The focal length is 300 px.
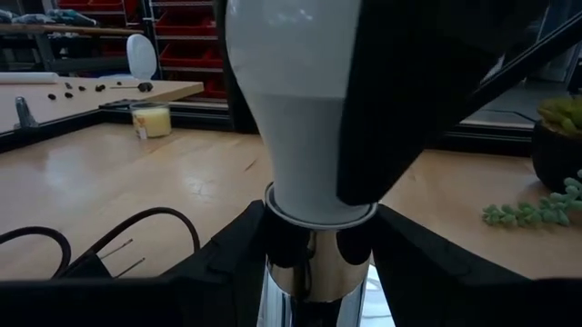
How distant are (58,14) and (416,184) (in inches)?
117.62

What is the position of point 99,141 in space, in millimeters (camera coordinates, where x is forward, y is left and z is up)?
(383, 254, 33)

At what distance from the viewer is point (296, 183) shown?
79mm

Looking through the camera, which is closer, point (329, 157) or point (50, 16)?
point (329, 157)

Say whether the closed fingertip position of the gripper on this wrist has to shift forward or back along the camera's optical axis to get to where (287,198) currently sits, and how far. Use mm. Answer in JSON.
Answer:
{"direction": "back", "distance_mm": 25}

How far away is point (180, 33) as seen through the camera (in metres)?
2.274

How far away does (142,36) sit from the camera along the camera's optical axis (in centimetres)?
203.4

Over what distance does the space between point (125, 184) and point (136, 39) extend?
212.9 cm

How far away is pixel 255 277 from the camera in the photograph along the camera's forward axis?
0.079 meters

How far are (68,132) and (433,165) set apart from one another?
0.484 m

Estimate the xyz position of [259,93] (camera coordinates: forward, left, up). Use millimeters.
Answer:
(63, 7, 16)

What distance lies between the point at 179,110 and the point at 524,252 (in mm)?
455

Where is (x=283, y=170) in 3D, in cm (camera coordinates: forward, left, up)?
(7.9, 0.3, -0.1)

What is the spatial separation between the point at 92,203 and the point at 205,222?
0.341 ft

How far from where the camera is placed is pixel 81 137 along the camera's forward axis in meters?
0.398

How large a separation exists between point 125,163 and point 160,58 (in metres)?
2.378

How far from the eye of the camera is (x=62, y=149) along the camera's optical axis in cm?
35.8

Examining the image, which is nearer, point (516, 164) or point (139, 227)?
point (139, 227)

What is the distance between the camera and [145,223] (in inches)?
8.60

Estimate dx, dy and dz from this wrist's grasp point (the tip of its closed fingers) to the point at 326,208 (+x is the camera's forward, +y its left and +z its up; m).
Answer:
(-0.028, 0.001, 0.007)

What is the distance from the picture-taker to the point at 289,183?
0.080 metres

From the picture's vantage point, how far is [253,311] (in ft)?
0.257

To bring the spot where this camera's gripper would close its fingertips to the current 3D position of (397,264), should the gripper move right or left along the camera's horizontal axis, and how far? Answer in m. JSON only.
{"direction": "right", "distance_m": 0.019}

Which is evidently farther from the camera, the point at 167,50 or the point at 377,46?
the point at 167,50

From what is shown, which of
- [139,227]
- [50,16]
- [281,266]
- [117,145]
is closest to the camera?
[281,266]

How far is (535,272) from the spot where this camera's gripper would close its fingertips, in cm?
15.7

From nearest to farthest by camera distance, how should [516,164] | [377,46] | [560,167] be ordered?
[377,46] → [560,167] → [516,164]
